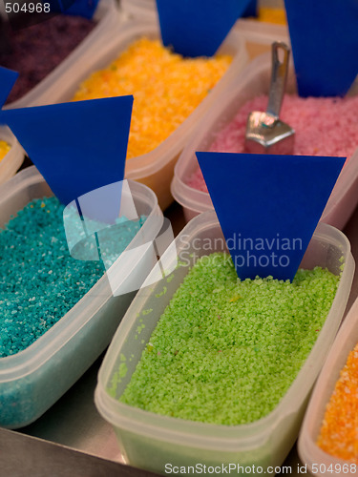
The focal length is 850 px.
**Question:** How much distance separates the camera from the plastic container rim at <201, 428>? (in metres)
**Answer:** 0.530 metres.

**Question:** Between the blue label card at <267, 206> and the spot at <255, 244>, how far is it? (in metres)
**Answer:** 0.038 metres.

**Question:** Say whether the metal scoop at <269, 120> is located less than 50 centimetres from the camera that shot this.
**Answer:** No.

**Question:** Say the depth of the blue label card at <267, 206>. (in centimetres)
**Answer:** 60.7 centimetres.

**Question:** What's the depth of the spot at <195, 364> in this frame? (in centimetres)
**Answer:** 59.0 centimetres.

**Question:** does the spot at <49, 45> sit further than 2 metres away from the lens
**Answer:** No.

